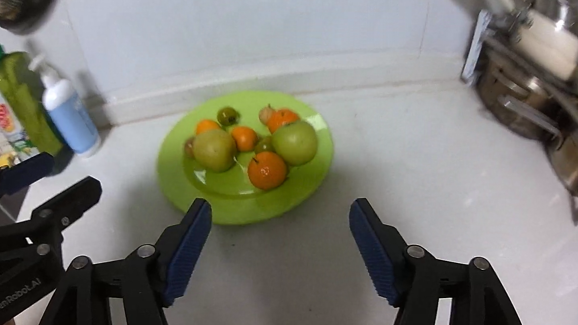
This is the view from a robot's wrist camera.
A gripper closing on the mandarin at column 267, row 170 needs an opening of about 4.0cm.
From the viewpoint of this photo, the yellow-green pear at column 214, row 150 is 26.4cm away.
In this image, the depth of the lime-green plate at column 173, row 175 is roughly 27.2cm.
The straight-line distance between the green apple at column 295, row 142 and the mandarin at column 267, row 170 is 4.2cm.
